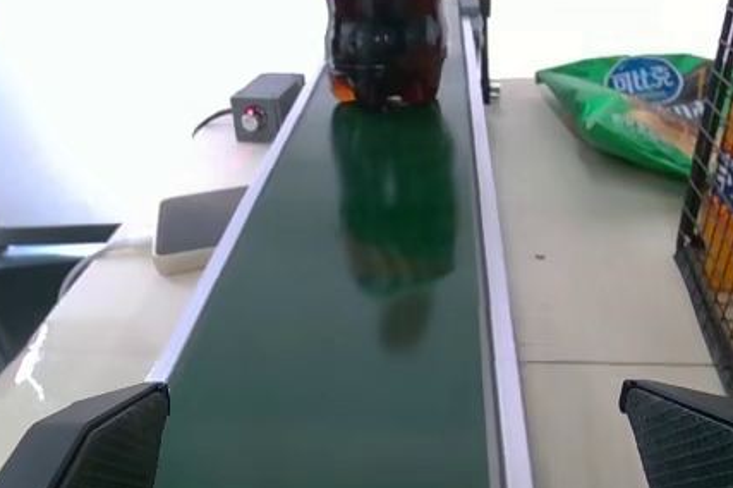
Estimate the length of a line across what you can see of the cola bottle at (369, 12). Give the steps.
True span: about 5.7 cm
Edge pixels: (328, 12), (442, 12)
Span in the image = 442 - 328 = 114 px
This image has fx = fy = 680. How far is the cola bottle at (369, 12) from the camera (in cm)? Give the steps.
Depth = focal length * true span / span in the image = 680 * 5.7 / 114 = 34.0 cm
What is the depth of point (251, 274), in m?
0.229
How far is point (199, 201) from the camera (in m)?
0.419
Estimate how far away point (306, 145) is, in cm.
32.4
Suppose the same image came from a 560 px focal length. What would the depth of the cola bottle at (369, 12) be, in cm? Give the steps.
Depth = focal length * true span / span in the image = 560 * 5.7 / 114 = 28.0 cm
